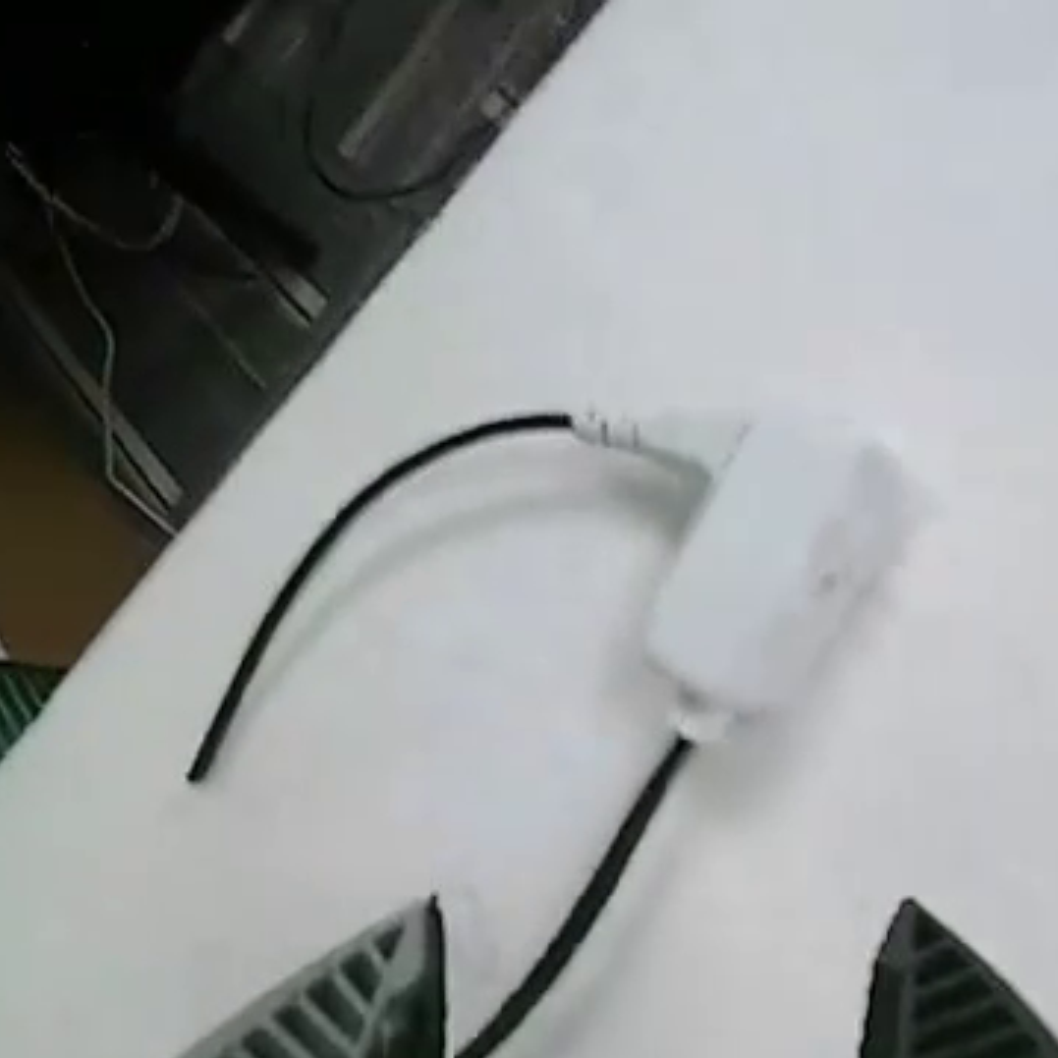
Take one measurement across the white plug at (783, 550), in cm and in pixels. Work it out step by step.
Real size ~ 4.7 cm
Endpoints: (750, 717), (806, 436)
Size in the image = sqrt((806 - 750)**2 + (717 - 436)**2) = 287 px
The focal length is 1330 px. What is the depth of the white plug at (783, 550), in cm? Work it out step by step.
Distance from the camera = focal length * real size / size in the image = 1330 * 4.7 / 287 = 21.8 cm
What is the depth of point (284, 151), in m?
1.300
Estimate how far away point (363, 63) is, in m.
1.264
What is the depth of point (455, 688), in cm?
27.0
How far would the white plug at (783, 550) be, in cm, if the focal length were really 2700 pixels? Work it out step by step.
Distance from the camera = focal length * real size / size in the image = 2700 * 4.7 / 287 = 44.2 cm
